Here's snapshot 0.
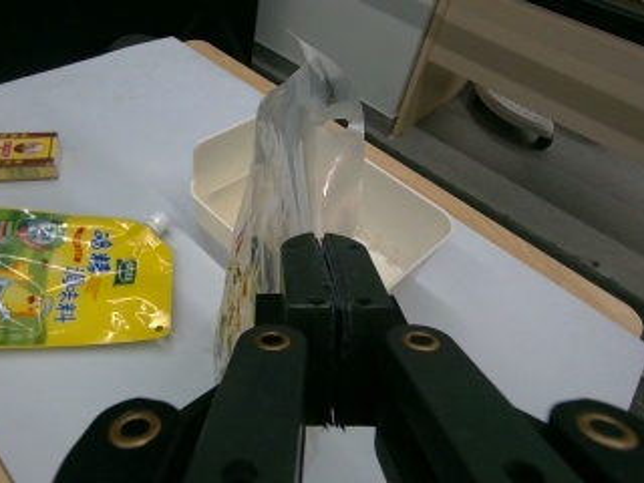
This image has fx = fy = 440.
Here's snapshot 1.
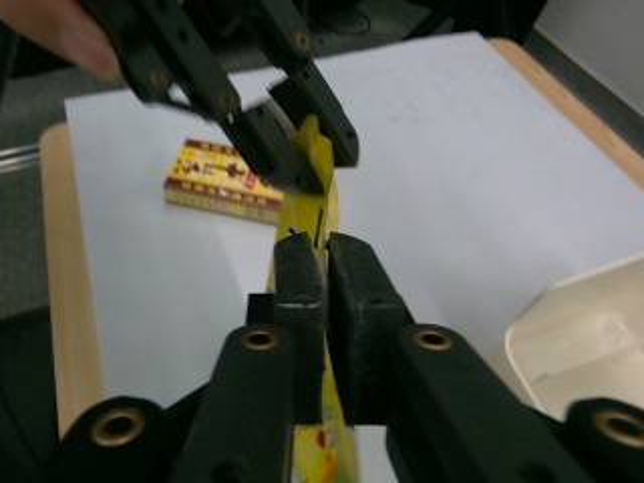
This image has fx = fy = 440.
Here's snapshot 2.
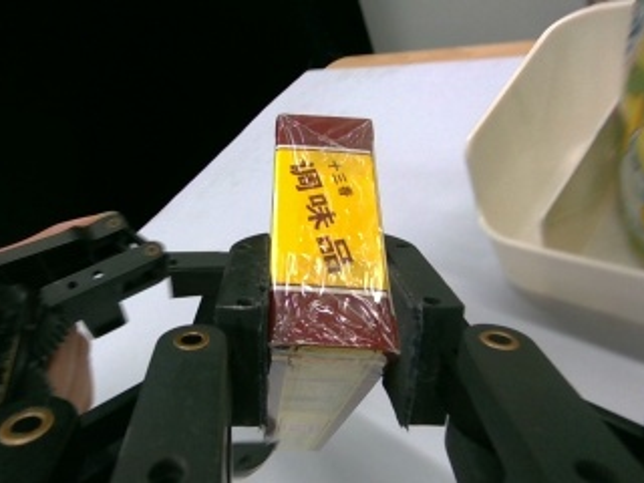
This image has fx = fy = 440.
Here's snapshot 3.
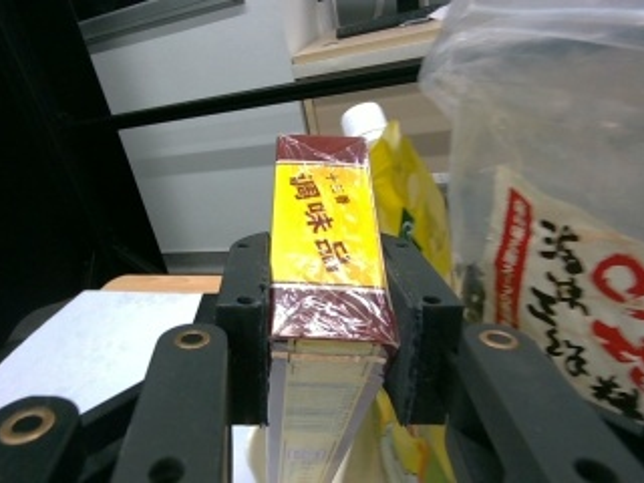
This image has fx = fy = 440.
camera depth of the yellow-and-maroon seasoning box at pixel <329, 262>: 9.0cm
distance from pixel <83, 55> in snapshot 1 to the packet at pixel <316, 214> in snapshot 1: 8.8cm
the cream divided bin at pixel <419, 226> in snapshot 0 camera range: 44.0cm
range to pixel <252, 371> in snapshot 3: 8.0cm
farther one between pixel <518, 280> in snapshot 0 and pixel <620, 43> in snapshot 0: pixel <620, 43> in snapshot 0
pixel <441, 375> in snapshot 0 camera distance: 6.3cm
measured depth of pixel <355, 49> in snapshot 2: 144.7cm
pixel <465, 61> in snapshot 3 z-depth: 17.3cm
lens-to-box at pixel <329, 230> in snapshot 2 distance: 9.2cm
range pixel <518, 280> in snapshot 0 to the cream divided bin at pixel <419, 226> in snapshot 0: 14.6cm
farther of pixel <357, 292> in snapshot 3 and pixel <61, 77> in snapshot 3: pixel <61, 77> in snapshot 3
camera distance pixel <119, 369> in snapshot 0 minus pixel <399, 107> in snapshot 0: -131.9cm
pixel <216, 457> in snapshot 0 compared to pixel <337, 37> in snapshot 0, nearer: pixel <216, 457> in snapshot 0
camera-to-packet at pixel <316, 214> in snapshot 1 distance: 15.1cm
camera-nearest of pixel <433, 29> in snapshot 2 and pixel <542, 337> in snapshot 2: pixel <542, 337> in snapshot 2
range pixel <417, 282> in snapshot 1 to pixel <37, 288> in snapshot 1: 97.4cm
